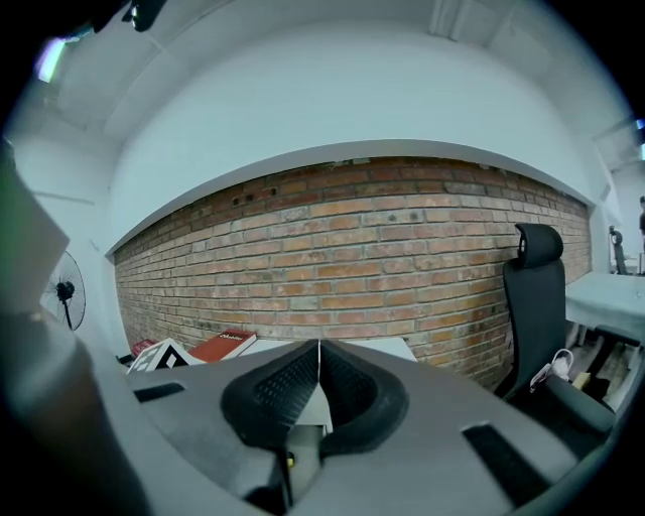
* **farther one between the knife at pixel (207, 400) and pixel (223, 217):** not in the image
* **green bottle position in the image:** green bottle not visible
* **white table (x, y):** (391, 349)
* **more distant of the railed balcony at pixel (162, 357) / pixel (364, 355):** not found
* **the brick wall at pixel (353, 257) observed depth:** 52.0 centimeters
